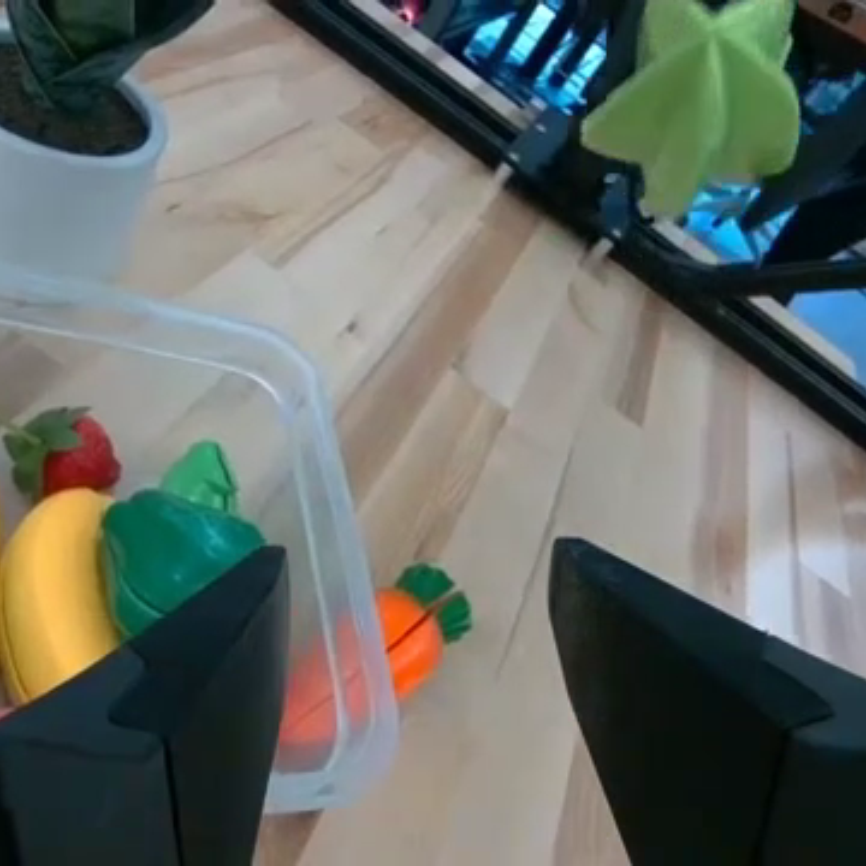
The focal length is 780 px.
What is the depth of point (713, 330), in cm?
68.4
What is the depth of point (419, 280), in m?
0.503
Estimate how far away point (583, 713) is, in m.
0.095
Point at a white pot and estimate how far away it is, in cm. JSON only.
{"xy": [34, 205], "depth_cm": 29.7}
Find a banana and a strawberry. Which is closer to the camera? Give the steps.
Banana: pixel (56, 621), depth ≈ 22.0 cm
Strawberry: pixel (56, 446), depth ≈ 26.0 cm
Depths: 22.0 < 26.0
Closer to the camera: banana
